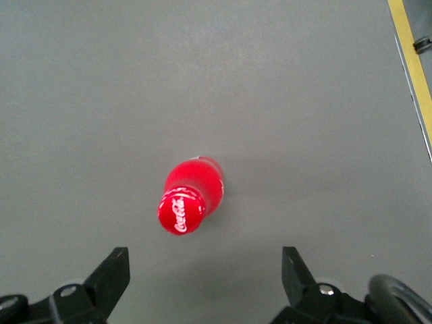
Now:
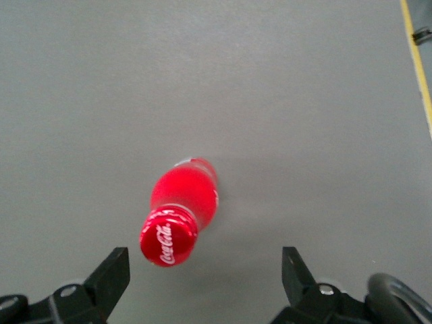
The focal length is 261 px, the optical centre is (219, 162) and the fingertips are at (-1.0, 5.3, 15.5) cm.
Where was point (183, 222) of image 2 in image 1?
[194, 197]
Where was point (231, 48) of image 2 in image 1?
[235, 57]
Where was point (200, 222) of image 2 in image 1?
[207, 203]
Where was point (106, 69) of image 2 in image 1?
[123, 78]
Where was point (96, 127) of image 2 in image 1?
[113, 129]
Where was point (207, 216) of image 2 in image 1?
[214, 200]
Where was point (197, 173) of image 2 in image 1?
[205, 165]
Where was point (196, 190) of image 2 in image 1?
[204, 178]
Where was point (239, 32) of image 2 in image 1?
[243, 43]
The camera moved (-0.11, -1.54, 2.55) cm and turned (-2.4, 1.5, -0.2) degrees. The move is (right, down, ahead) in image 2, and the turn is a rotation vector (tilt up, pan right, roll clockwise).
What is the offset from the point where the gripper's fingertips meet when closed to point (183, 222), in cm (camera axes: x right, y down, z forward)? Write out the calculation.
Same point in image 1: (194, 197)
Lens distortion: small
Without the rotation = (194, 197) rotated by (2.4, -1.5, 0.2) degrees = (187, 186)
Shift in y = 186 − 222 = -36 px
Pixels from centre = 186 − 162 = 24 px
Depth = (focal length × move down − pixels from centre × move ahead) ÷ shift = (261 × (-1.54) − 24 × 2.55) ÷ (-36) = (-401.94 − 61.2) ÷ (-36) = -463.14 ÷ (-36) = 12.9 cm
Right of the camera = (x − centre x) × depth ÷ focal length = (183 − 219) × 12.9 ÷ 261 = -1.8 cm
Down from the camera = (y − centre y) × depth ÷ focal length = (222 − 162) × 12.9 ÷ 261 = 3.0 cm
From the fingertips = (right, down, depth) − fingertips = (-1.8, 3.0, 12.9) − (-1.0, 5.3, 15.5) = (-0.8, -2.3, -2.6) cm
Between the fingers? no
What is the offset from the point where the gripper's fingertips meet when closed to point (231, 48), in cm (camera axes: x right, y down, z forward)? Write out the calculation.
Same point in image 1: (235, 57)
Lens distortion: small
Without the rotation = (235, 57) rotated by (2.4, -1.5, 0.2) degrees = (229, 44)
Shift in y = 44 − 48 = -4 px, too small to triangulate
Estimated depth ≈ 29.5 cm
Right of the camera ≈ 1.5 cm
Down from the camera ≈ -13.0 cm
From the fingertips = (right, down, depth) − fingertips = (1.5, -13.0, 29.5) − (-1.0, 5.3, 15.5) = (2.5, -18.3, 14.0) cm
Between the fingers? no
